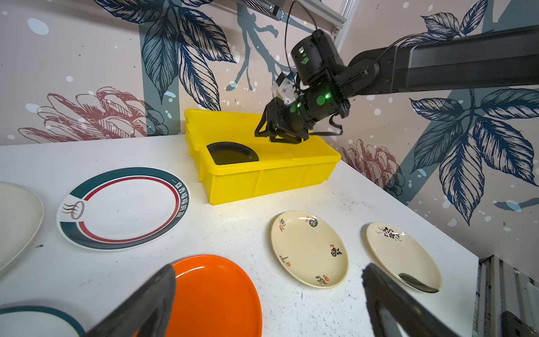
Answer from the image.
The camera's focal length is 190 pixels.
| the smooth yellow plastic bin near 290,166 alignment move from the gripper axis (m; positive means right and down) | (+0.057, +0.111) |
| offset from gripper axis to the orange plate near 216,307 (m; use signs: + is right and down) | (-0.067, +0.181) |
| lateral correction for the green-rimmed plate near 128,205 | left |
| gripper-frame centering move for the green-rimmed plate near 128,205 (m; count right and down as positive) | (-0.239, +0.119) |
